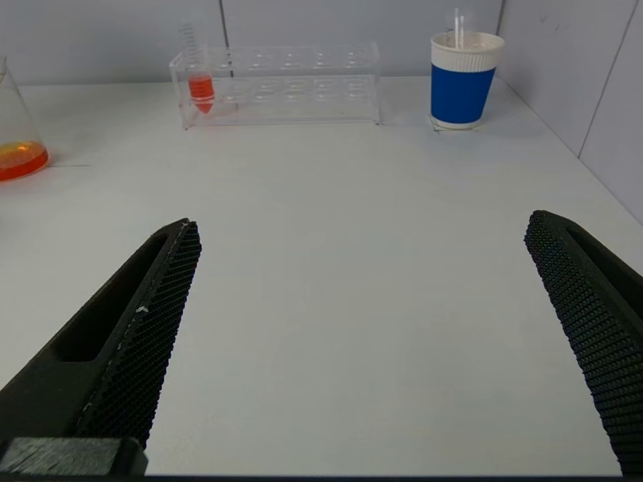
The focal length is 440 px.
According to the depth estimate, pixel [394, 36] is 0.64 meters from the camera.
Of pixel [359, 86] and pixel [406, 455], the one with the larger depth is pixel [359, 86].
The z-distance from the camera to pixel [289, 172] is 0.44 meters.
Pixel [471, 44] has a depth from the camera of 0.49 meters.
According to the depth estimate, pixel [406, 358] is 0.26 meters from the camera.
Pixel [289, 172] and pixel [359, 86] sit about 0.23 meters from each other.
